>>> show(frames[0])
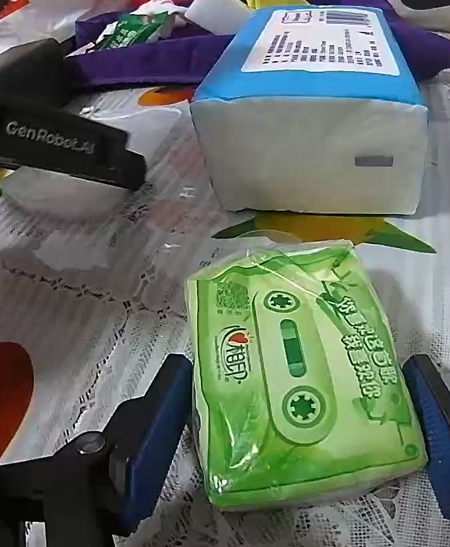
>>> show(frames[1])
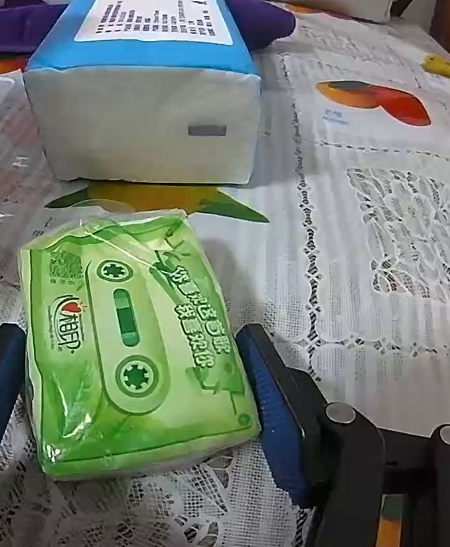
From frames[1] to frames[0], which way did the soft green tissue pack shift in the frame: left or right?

Right.

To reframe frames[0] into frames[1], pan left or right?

Right.

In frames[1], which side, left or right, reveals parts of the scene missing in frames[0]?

Right.

